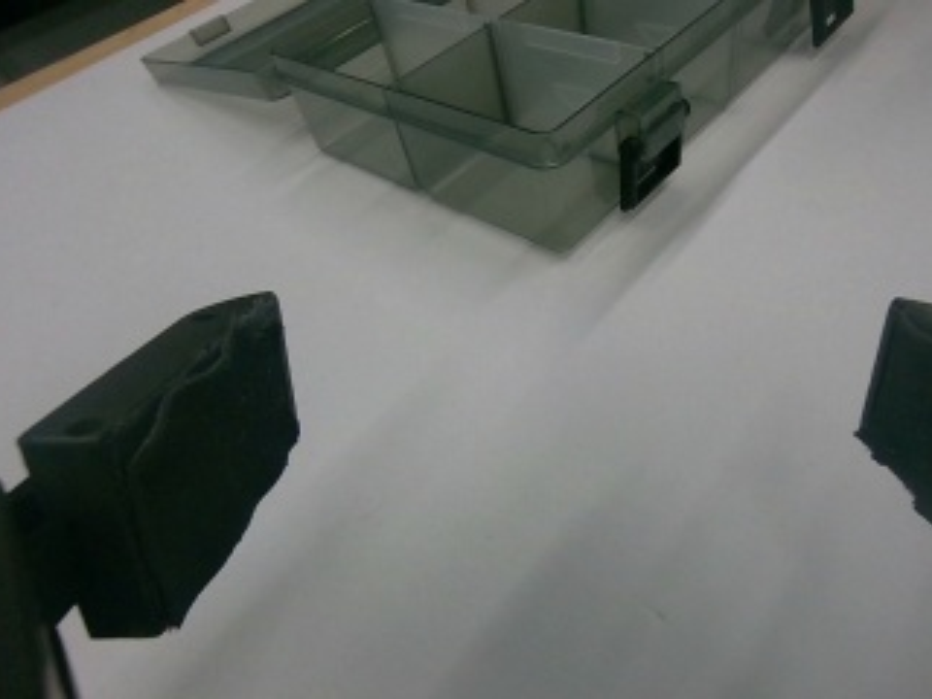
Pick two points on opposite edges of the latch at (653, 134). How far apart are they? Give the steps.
Physical span ≈ 2.9 cm
Opposite edges: (653, 88), (653, 187)
Span in pixels = 187 − 88 = 99 px
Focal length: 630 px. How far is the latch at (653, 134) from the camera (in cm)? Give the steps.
Distance from the camera = focal length × physical span / span in pixels = 630 × 2.9 / 99 = 18.5 cm
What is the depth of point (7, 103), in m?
0.380
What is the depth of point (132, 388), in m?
0.070
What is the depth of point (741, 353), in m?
0.159
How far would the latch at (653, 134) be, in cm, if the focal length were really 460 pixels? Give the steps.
Distance from the camera = focal length × physical span / span in pixels = 460 × 2.9 / 99 = 13.5 cm
